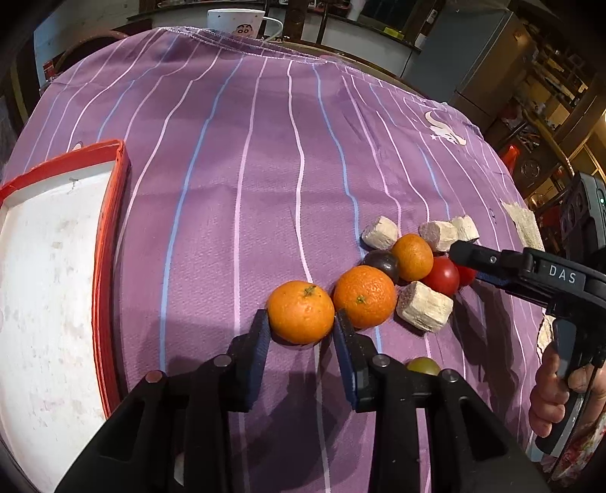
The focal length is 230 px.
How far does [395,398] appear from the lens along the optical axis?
5.5cm

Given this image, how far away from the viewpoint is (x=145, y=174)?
0.479ft

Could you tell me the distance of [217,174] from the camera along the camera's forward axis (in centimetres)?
15.9

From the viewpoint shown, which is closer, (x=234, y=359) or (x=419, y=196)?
(x=234, y=359)

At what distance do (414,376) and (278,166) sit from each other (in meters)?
0.169

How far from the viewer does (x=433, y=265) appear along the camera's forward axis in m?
0.155

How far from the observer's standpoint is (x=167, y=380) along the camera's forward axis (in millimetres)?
63

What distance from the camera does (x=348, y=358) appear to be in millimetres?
80

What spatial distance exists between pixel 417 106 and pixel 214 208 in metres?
0.479

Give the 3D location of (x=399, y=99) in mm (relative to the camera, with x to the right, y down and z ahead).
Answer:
(194, -309, 357)

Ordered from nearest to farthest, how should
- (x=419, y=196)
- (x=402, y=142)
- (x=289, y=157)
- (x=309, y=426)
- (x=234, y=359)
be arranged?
(x=234, y=359), (x=309, y=426), (x=289, y=157), (x=419, y=196), (x=402, y=142)

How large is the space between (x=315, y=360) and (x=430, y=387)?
71mm

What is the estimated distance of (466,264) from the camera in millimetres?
143

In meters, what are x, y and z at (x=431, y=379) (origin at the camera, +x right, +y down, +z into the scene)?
(0.048, 0.046, 0.068)

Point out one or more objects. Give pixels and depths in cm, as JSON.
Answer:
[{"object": "red-rimmed tray", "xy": [113, 212], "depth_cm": 10.9}, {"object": "red tomato", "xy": [441, 276], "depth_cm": 14.9}, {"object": "greenish fruit", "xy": [423, 366], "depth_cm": 11.9}, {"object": "dark plum", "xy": [382, 262], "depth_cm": 14.2}]

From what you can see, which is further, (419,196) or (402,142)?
(402,142)

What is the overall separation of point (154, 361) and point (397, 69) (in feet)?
6.770

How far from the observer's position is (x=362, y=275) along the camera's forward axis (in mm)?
125
